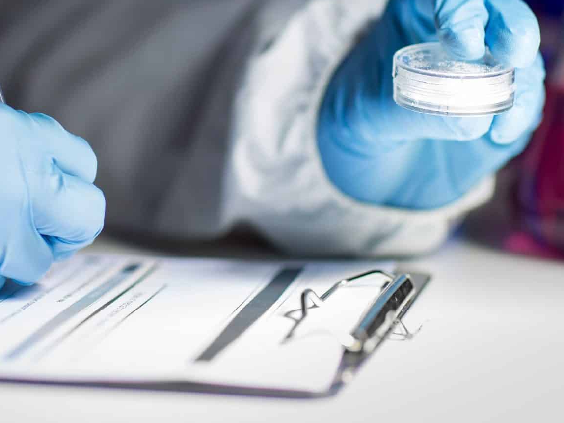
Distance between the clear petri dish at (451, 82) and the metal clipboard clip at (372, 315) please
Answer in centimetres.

9.9 cm

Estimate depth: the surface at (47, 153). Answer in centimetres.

61.3 cm

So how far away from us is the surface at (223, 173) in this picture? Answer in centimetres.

72.8 cm

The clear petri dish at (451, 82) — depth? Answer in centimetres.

56.6 cm

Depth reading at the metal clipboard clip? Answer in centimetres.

59.5 cm

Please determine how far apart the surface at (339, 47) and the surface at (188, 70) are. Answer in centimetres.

9.2 cm

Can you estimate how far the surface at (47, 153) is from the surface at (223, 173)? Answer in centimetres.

13.6 cm

